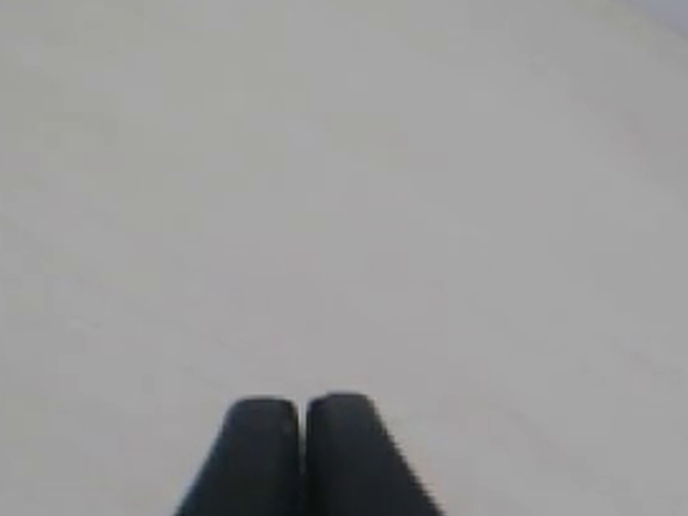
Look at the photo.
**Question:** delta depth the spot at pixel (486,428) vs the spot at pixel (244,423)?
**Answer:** 28.4 cm farther.

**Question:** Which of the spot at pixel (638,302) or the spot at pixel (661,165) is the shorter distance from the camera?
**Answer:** Pretty sure it's the spot at pixel (638,302).

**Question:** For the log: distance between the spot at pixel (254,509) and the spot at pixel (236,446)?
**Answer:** Close to 1.1 cm.

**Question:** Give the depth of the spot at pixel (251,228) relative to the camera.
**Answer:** Somewhere near 39.4 cm.

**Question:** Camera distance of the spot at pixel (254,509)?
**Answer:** It's 9.5 cm away.

